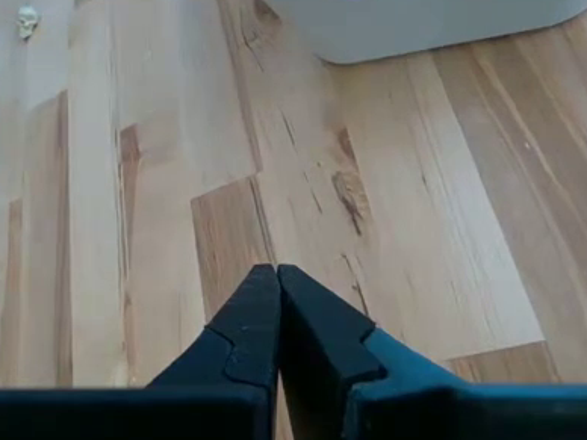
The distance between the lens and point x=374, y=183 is 21.7 cm.
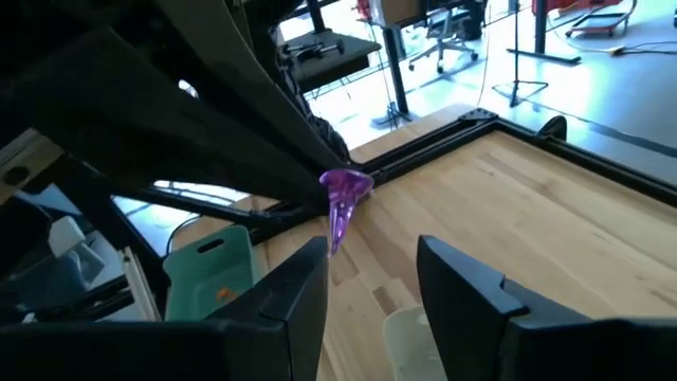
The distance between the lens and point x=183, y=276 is 56.6 cm.
